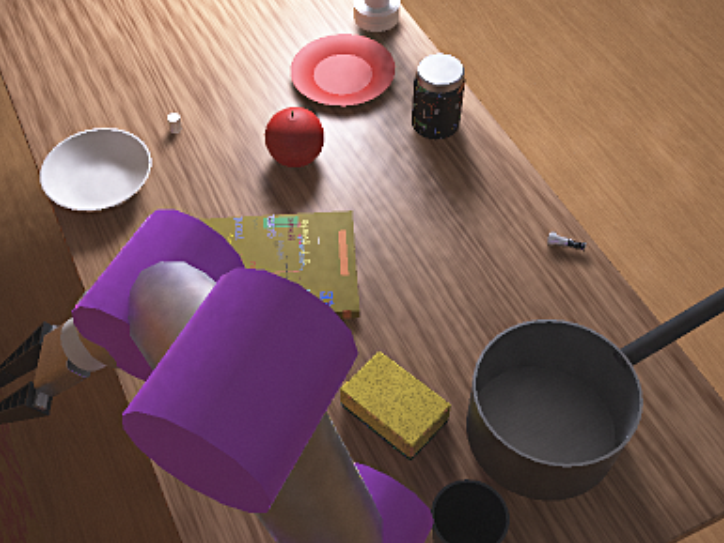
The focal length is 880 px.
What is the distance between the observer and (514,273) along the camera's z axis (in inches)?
43.30

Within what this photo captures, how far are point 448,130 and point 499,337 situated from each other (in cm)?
38.8

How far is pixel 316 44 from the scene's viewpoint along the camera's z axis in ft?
4.381

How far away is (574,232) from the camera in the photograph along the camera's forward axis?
1138 mm

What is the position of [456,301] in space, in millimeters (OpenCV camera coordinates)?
(114, 37, 1075)

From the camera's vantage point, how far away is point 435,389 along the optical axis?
1003mm

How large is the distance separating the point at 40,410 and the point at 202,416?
0.399 m

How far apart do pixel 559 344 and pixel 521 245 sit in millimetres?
189

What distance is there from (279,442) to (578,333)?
53.4 cm

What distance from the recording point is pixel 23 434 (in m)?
1.734

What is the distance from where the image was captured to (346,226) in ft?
3.687

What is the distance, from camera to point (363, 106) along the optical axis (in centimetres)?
127.6

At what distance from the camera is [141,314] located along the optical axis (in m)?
0.643

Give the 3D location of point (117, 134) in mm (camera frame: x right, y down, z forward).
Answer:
(-335, -188, 1204)
